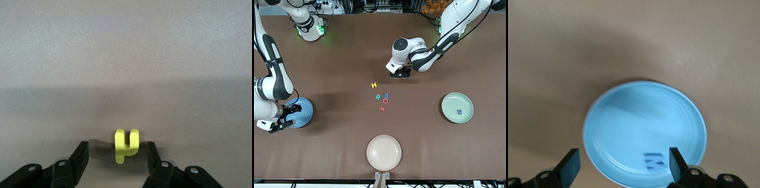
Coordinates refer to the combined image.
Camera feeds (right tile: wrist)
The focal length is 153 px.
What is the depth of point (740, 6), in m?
0.208
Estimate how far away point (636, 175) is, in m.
0.278
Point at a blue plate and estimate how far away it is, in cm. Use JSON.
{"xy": [637, 113], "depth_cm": 25.3}
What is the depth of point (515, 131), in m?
0.282
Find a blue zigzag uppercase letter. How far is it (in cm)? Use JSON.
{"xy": [653, 161], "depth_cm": 27.1}
